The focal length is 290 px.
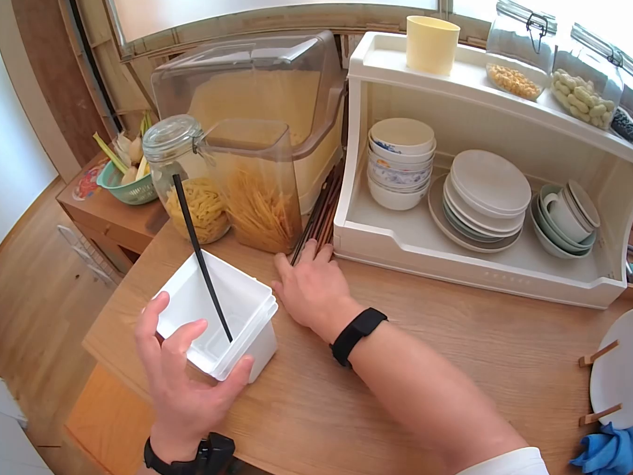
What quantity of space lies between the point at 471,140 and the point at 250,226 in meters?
0.449

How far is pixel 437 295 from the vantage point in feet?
1.305

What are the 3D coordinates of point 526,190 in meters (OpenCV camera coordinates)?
(0.346, -0.070, 0.376)

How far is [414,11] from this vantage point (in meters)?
0.386

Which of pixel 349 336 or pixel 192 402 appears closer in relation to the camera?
pixel 192 402

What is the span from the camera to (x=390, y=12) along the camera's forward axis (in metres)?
0.396

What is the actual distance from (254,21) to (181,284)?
55.0cm

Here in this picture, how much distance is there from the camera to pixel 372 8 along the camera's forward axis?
400mm

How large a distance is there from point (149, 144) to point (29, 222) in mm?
2259

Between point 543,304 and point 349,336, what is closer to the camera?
point 349,336

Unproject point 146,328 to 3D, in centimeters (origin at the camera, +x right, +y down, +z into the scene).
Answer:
(-14.9, 8.4, 21.7)

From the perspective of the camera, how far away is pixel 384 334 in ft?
0.878

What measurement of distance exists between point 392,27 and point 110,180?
0.865 meters

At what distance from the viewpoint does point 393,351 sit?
24.7cm

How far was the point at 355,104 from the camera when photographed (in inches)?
14.45

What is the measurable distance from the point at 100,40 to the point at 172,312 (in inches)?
50.73

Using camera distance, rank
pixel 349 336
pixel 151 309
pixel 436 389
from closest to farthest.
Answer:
pixel 436 389
pixel 151 309
pixel 349 336

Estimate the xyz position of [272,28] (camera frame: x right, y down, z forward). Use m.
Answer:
(-0.084, -0.432, 0.479)

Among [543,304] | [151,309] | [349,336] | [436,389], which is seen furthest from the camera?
[543,304]

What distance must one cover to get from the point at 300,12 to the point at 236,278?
0.516 meters

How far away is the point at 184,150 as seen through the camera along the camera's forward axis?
1.178ft

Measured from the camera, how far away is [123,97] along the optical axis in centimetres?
97.4
